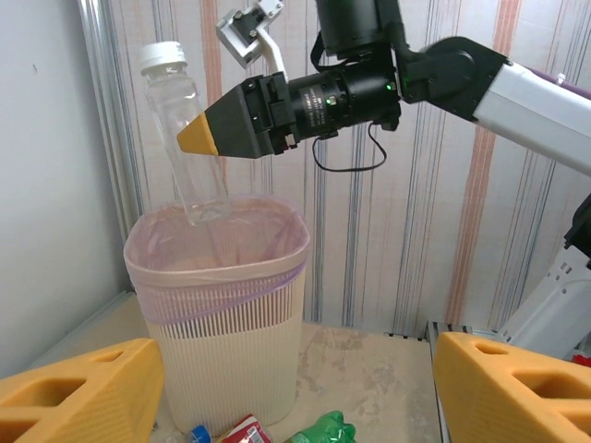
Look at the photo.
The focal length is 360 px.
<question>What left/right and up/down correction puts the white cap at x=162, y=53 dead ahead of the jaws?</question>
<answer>10.9 cm left, then 6.6 cm up.</answer>
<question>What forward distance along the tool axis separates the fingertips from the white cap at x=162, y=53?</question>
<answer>25.6 cm.</answer>
